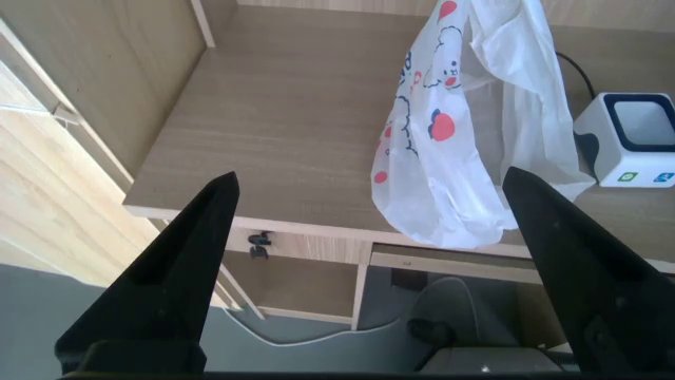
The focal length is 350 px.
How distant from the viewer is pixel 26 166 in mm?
480

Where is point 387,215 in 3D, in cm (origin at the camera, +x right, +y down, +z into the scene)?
(6.0, 2.1, 39.4)

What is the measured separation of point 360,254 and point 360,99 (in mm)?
237

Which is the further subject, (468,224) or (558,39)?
(558,39)

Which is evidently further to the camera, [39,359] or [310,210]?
[39,359]

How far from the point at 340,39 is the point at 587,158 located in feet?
1.443

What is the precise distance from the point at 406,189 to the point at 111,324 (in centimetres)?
33.3

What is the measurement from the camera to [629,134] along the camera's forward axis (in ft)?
1.411

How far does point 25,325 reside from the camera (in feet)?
3.500

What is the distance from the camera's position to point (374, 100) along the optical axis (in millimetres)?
543

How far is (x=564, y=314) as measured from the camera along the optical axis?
9.3 centimetres

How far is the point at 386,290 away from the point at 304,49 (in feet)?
2.501

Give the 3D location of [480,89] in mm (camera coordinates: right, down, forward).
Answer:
(228, -168, 544)

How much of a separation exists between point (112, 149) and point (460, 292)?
99.6 centimetres

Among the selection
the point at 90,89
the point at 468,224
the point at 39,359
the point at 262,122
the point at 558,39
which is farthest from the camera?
the point at 39,359

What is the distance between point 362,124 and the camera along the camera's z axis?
515 mm

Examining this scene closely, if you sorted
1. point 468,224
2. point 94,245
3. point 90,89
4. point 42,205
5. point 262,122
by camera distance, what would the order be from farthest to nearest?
point 94,245, point 42,205, point 262,122, point 90,89, point 468,224

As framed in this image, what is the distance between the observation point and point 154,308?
7.7cm

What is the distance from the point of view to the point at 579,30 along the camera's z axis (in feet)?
2.164

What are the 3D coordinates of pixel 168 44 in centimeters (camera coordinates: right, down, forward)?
(-24.7, -22.7, 52.1)

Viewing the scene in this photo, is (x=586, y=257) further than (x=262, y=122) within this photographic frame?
No

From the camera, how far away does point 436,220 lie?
35.4 cm

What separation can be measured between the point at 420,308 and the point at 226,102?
830 mm
